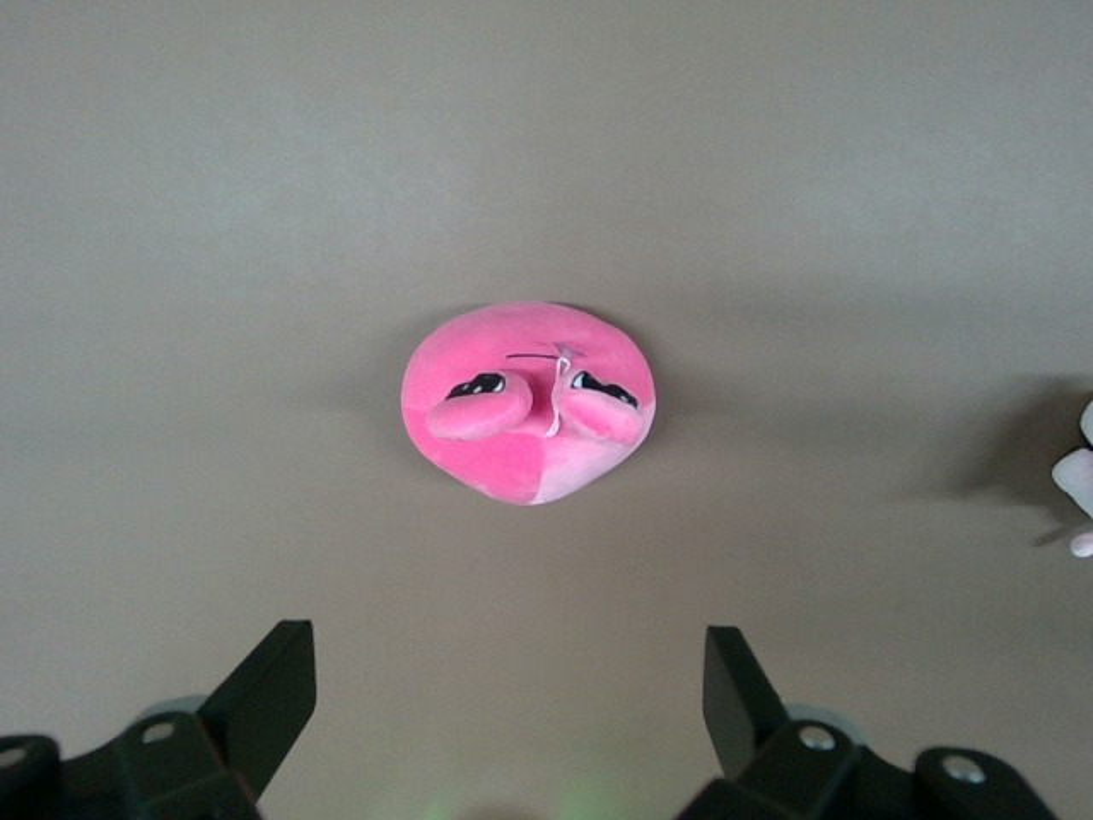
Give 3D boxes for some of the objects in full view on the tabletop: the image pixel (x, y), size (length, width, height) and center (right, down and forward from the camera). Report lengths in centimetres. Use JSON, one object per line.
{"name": "pink plush toy", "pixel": [526, 402], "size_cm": [17.7, 13.5, 17.4], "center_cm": [-1.5, -0.8, 47.5]}

